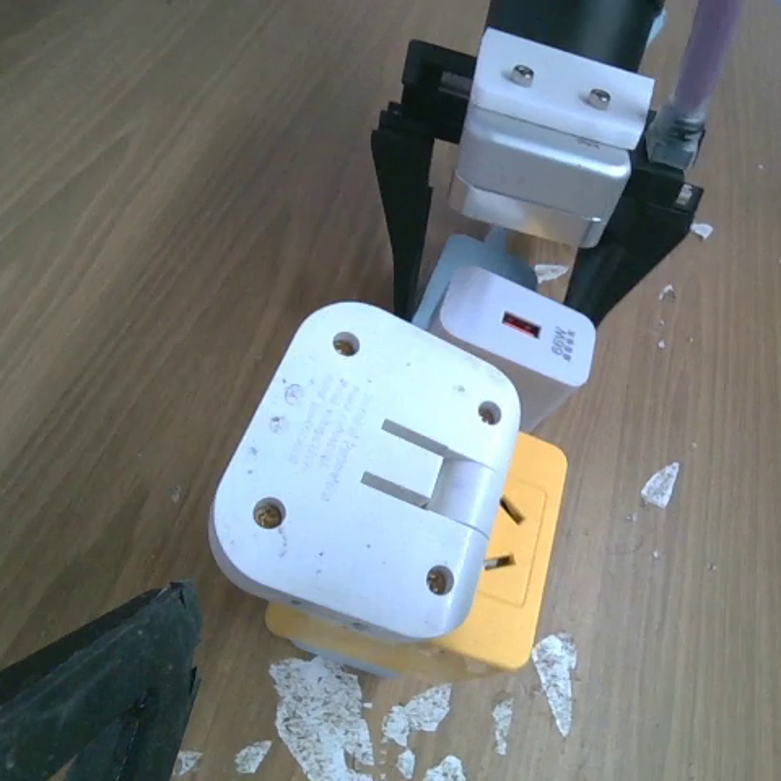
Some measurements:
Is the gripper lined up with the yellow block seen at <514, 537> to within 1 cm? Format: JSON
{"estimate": false}

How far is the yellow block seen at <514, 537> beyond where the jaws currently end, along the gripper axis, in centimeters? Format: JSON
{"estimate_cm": 5.4}

